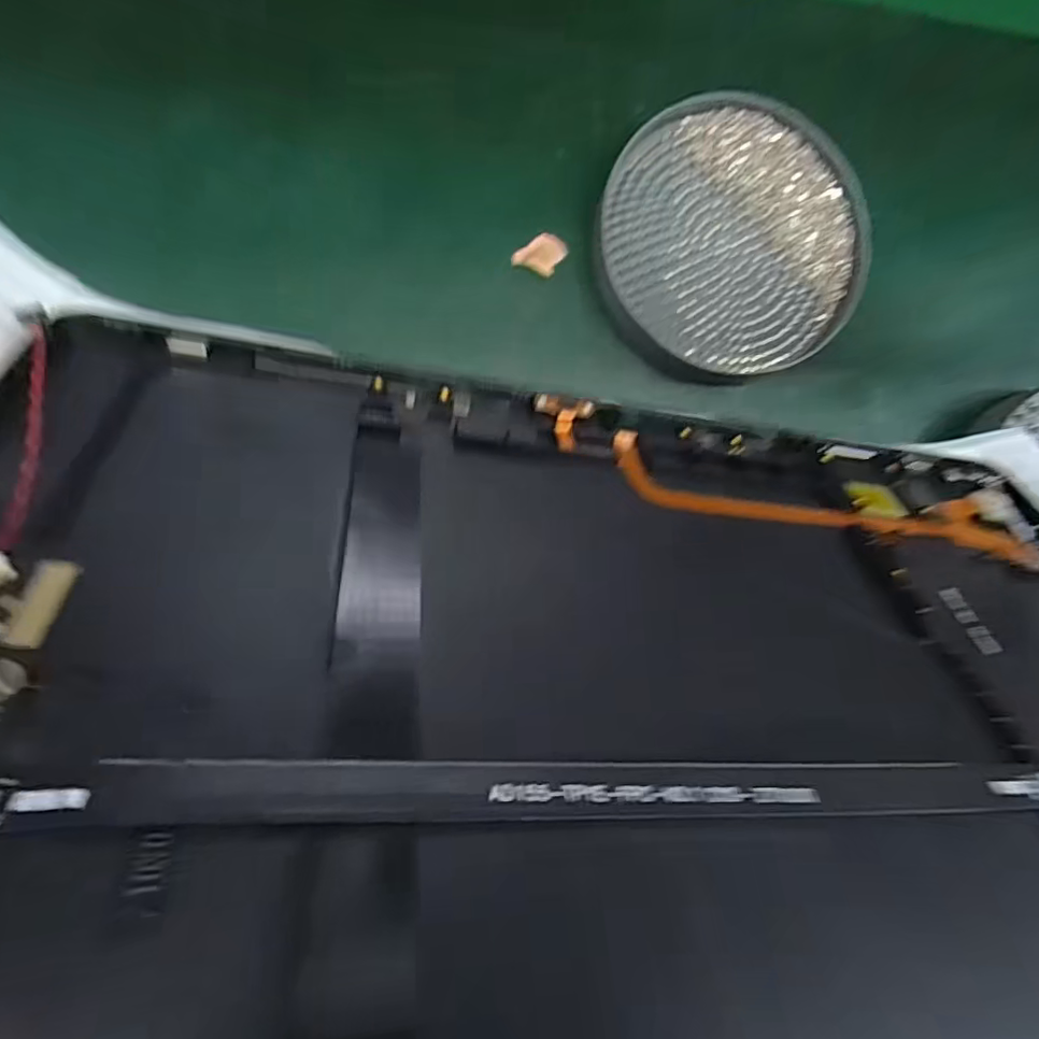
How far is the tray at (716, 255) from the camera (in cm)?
26.1
